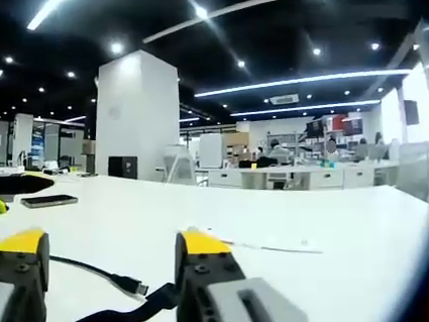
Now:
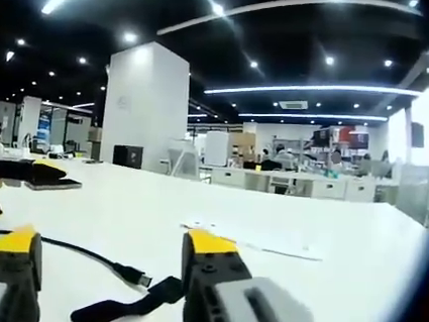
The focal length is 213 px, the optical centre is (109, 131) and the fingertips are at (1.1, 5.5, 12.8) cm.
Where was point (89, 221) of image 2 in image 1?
[86, 235]
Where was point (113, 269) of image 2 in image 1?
[111, 279]
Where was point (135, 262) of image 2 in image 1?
[132, 272]
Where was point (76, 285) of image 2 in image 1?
[76, 297]
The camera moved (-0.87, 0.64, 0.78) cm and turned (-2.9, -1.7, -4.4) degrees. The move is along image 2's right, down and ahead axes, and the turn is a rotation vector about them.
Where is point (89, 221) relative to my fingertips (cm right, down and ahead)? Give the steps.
In image 1: (86, 235)
Lens distortion: too large to triangulate
Estimated depth ≈ 35.4 cm
Right of the camera ≈ -3.5 cm
Down from the camera ≈ 16.0 cm
From the fingertips = (right, down, depth) - fingertips = (-3.5, 16.0, 35.4) - (1.1, 5.5, 12.8) = (-4.6, 10.5, 22.6) cm
Between the fingers? no
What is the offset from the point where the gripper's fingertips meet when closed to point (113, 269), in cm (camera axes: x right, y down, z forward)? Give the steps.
In image 1: (111, 279)
Lens distortion: too large to triangulate
Estimated depth ≈ 20.9 cm
Right of the camera ≈ 0.5 cm
Down from the camera ≈ 15.9 cm
From the fingertips = (right, down, depth) - fingertips = (0.5, 15.9, 20.9) - (1.1, 5.5, 12.8) = (-0.6, 10.4, 8.1) cm
Between the fingers? no
